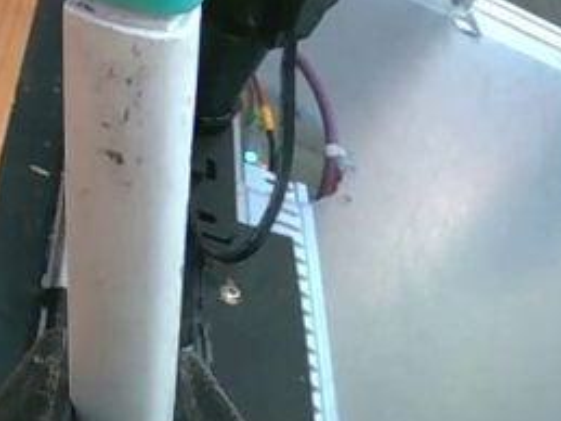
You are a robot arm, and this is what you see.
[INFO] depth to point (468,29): 31in
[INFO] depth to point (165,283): 4in
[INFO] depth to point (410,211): 22in
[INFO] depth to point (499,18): 33in
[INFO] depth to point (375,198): 21in
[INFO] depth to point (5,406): 4in
